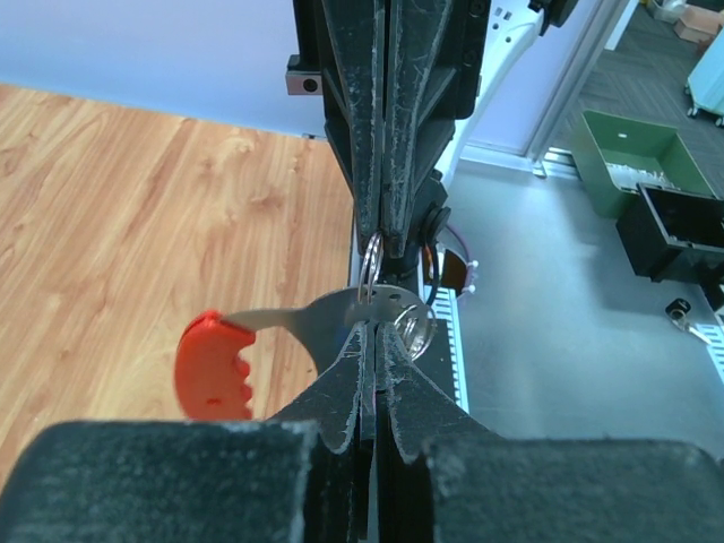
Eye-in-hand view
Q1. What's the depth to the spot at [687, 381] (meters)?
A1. 0.569 m.

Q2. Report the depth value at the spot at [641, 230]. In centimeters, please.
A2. 66.9 cm.

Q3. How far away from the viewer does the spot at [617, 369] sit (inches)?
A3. 22.1 in.

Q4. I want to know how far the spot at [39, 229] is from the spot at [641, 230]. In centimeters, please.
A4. 76.0 cm.

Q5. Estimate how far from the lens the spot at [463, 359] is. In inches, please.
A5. 21.0 in.

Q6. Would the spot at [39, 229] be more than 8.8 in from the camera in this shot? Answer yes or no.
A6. Yes.

